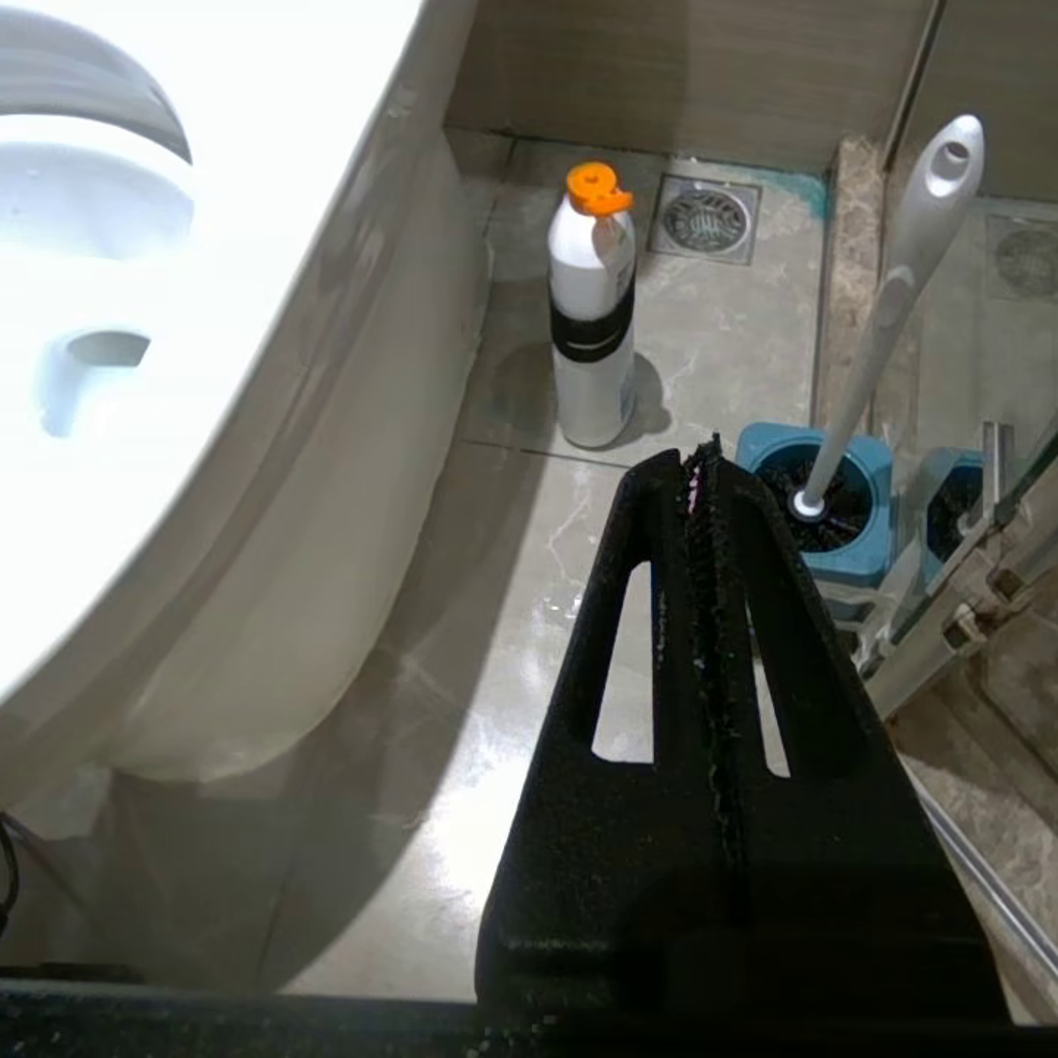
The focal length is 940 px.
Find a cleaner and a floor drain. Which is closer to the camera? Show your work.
Cleaner: pixel (594, 229), depth ~ 57.9 cm
Floor drain: pixel (704, 215), depth ~ 90.1 cm
Comparison: 57.9 < 90.1
Answer: cleaner
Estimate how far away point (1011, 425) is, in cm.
39.6
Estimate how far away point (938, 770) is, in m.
0.629
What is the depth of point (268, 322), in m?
0.368
